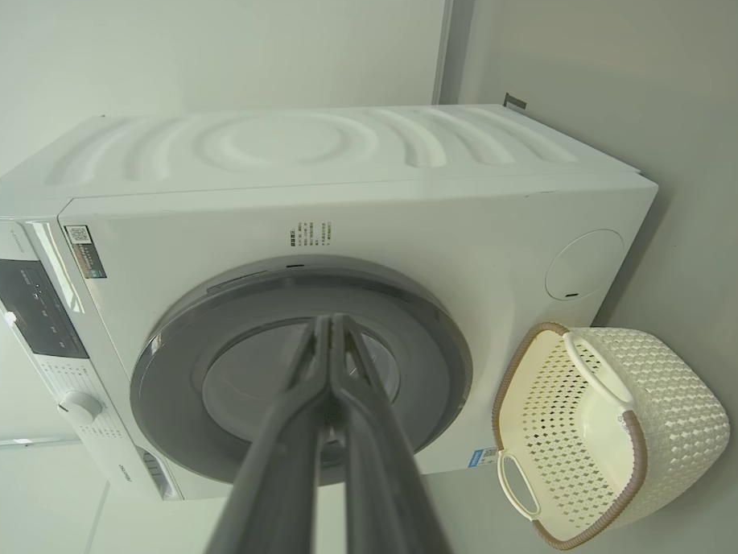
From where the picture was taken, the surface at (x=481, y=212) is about 455 millimeters away.
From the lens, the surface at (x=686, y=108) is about 484 millimeters away.
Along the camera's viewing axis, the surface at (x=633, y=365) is 478 millimeters out.
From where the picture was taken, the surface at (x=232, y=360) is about 507 millimeters away.
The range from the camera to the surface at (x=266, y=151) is 506 millimeters.
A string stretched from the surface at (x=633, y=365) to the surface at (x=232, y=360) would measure 479 millimeters.
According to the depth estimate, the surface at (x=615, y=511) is 435 millimeters from the camera.
